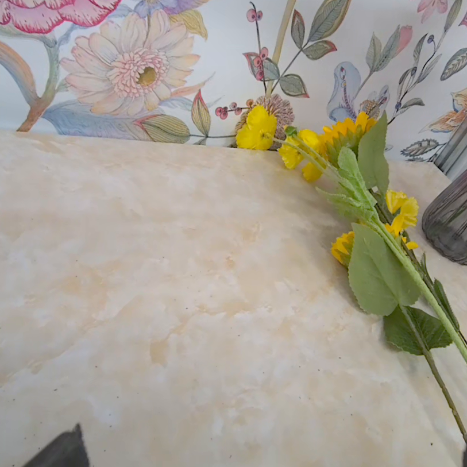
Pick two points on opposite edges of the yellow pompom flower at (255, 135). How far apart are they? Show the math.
True size ≈ 5.4 cm
Edges: (249, 149), (268, 112)
Size in pixels = sqrt((268 - 249)^2 + (149 - 112)^2) = 42 px
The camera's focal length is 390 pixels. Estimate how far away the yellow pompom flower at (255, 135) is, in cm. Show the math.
Distance from the camera = focal length * true size / size in pixels = 390 * 5.4 / 42 = 50.1 cm
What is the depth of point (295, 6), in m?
0.457
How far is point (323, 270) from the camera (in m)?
0.420
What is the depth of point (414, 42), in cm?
58.1
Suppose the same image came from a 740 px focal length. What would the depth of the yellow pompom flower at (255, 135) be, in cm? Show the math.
Distance from the camera = focal length * true size / size in pixels = 740 * 5.4 / 42 = 95.1 cm
